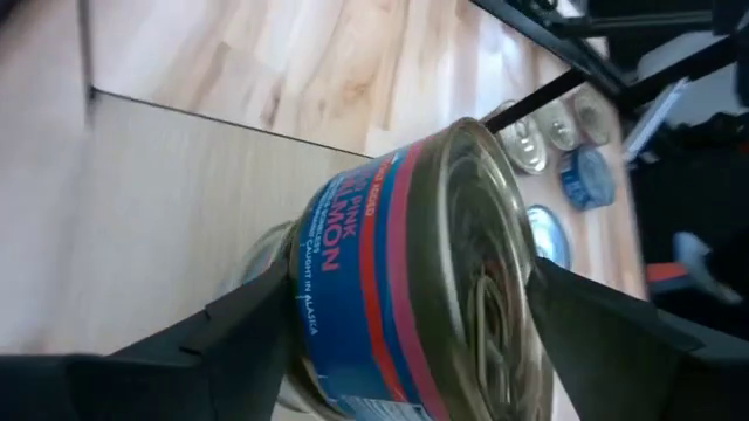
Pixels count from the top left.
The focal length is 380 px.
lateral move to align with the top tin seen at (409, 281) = left by 4 mm
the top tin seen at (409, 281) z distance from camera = 78 mm
